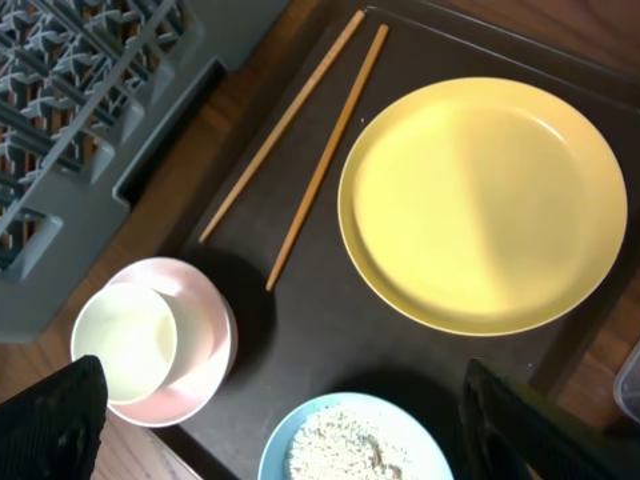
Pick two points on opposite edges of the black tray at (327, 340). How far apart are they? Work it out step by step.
Actual size ≈ 28.6 cm
Edges: (239, 157), (567, 370)
Apparent size = √((567 - 239)² + (370 - 157)²) = 391 px
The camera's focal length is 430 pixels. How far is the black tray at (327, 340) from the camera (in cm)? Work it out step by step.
Distance from the camera = focal length · actual size / apparent size = 430 · 28.6 / 391 = 31.5 cm
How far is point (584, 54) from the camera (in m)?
0.316
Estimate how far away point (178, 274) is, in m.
0.320
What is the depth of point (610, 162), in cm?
28.1
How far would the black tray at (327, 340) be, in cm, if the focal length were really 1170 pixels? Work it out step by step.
Distance from the camera = focal length · actual size / apparent size = 1170 · 28.6 / 391 = 85.6 cm
